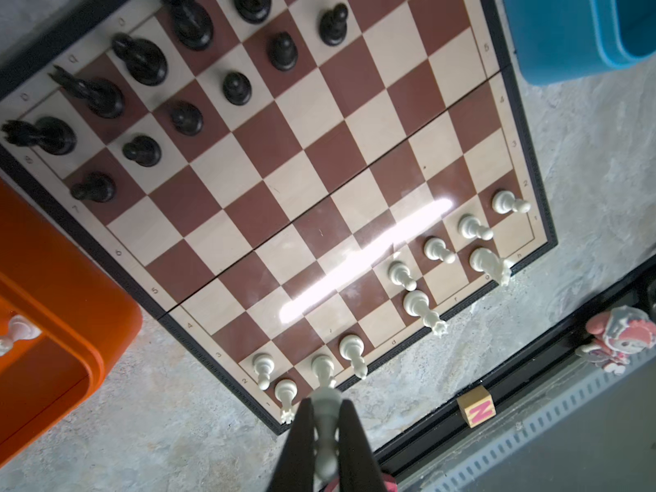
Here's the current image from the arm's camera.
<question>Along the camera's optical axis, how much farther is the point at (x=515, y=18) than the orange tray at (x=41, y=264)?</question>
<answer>1.5 in.</answer>
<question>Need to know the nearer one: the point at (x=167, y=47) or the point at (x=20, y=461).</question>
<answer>The point at (x=167, y=47).</answer>
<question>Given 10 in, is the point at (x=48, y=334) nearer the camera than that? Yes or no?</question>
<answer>Yes.</answer>
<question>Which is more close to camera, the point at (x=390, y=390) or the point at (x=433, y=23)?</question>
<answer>The point at (x=433, y=23).</answer>
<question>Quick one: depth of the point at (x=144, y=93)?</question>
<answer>5.9 in.</answer>
